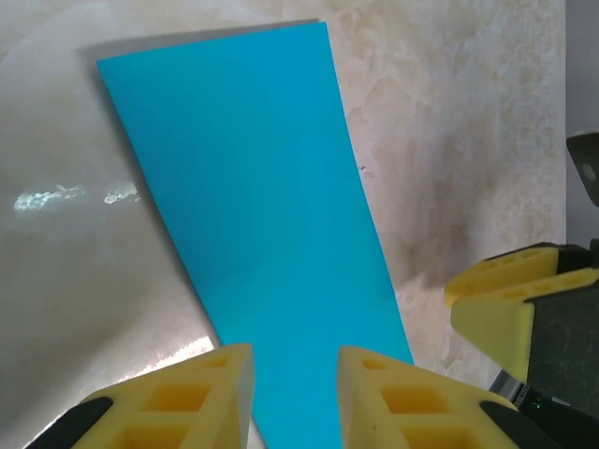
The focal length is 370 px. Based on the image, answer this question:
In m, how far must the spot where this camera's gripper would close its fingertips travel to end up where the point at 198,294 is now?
0.041

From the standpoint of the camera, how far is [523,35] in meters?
0.331

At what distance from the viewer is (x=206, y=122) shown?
0.116 meters

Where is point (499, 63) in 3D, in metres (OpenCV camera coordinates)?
(0.165, -0.132, 0.292)

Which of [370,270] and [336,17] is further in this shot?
[370,270]

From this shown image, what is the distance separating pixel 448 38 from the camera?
230 millimetres

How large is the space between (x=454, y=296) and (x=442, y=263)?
0.181 ft

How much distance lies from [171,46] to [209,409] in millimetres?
97

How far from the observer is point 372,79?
17.6 cm

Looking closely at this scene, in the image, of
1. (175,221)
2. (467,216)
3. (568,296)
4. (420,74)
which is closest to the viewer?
(175,221)

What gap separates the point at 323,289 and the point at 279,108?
0.251 feet

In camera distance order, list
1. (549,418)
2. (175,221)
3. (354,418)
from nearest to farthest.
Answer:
(354,418) → (175,221) → (549,418)

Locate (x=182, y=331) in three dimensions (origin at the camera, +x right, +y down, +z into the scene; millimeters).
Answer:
(-35, 33, 115)

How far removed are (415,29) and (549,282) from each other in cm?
14.6

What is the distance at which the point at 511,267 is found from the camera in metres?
0.184

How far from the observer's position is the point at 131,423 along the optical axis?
58mm

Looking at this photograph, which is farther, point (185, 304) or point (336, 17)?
point (336, 17)

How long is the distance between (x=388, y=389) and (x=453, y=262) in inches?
7.99

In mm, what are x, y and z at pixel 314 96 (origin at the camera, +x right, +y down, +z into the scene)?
(8, -53, 149)

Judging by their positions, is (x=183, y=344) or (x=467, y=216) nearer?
(x=183, y=344)

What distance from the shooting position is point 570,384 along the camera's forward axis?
14.1 cm

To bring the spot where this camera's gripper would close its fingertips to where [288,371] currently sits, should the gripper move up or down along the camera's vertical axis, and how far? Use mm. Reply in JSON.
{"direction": "down", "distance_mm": 24}

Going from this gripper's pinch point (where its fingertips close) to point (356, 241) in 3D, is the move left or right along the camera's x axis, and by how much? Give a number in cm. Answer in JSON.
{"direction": "right", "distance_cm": 2.9}

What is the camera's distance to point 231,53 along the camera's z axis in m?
0.121

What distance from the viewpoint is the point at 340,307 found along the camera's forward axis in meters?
0.169

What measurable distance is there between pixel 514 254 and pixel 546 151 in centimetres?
28.2

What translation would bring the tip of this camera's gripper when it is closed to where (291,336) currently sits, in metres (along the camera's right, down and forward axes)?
(-0.002, 0.009, 0.054)
